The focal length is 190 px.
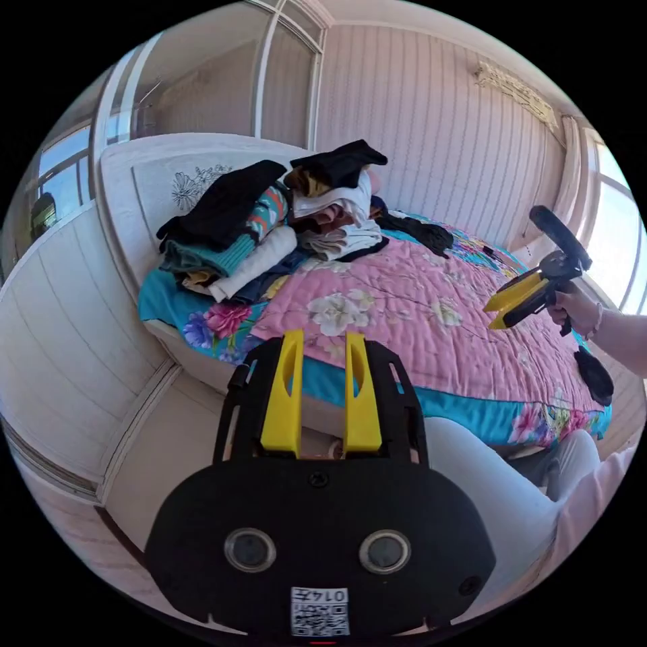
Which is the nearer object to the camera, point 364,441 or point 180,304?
point 364,441

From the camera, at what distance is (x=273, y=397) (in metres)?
0.076

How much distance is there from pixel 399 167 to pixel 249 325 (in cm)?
212.3

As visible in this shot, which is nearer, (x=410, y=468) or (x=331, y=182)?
(x=410, y=468)

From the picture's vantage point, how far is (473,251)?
3.438 ft

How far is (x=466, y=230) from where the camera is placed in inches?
63.07

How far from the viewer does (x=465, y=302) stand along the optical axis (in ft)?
1.733

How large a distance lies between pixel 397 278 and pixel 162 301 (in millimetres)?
724

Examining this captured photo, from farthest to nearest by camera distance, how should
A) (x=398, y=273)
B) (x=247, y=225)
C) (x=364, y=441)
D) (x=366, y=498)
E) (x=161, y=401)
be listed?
1. (x=161, y=401)
2. (x=398, y=273)
3. (x=247, y=225)
4. (x=364, y=441)
5. (x=366, y=498)

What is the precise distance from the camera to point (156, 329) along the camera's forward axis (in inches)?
18.60

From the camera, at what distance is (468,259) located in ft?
2.971

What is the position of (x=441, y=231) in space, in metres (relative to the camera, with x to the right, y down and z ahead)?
(0.769, -0.662, 1.036)

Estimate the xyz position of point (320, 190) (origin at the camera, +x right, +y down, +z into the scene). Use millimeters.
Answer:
(-15, -359, 411)

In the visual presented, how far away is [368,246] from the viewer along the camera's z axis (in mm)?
689

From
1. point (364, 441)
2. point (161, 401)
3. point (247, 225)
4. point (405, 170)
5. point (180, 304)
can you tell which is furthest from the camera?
point (405, 170)

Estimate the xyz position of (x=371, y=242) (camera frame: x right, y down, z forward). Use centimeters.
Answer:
(17.5, -34.4, 69.2)

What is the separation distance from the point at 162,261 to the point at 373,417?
55.2 centimetres

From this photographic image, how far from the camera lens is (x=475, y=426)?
29.0cm

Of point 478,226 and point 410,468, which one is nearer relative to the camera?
point 410,468

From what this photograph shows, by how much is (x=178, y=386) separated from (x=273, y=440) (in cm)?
115.6

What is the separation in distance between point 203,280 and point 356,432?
1.404 feet

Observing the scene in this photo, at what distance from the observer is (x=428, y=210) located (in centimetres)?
162.4

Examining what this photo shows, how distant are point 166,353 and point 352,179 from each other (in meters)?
1.223
